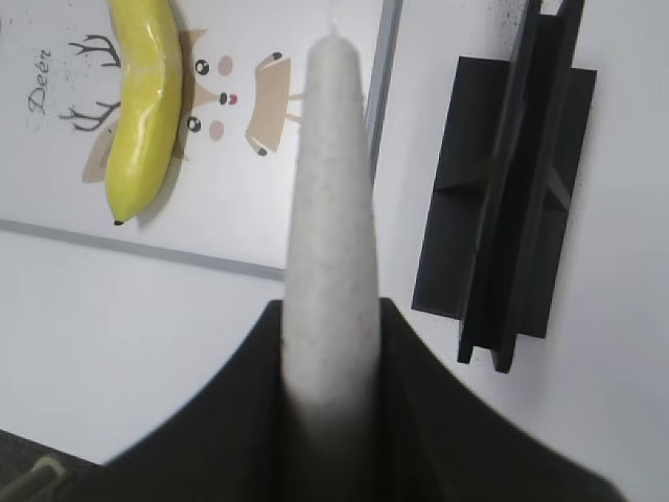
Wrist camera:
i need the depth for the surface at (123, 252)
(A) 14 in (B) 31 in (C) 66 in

(A)

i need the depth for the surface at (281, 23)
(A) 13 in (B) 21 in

(A)

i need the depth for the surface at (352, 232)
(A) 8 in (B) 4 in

(B)

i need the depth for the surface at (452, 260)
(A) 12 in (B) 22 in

(A)

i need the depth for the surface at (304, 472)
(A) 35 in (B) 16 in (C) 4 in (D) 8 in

(C)

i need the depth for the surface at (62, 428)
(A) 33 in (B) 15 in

(B)

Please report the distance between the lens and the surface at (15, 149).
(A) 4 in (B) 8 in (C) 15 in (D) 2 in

(C)

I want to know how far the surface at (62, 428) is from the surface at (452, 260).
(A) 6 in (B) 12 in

(B)

